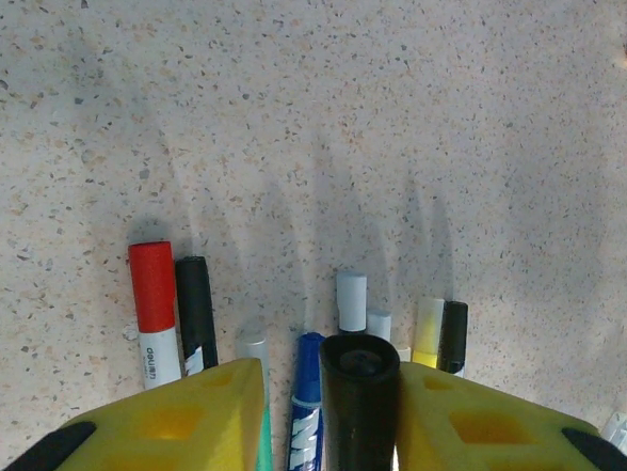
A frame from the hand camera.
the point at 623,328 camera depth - 402 mm
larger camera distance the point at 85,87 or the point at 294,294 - the point at 294,294
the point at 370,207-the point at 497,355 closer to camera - the point at 370,207
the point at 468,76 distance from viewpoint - 280 mm
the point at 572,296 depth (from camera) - 355 mm
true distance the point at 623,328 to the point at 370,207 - 330 mm
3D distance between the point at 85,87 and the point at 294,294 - 139 mm
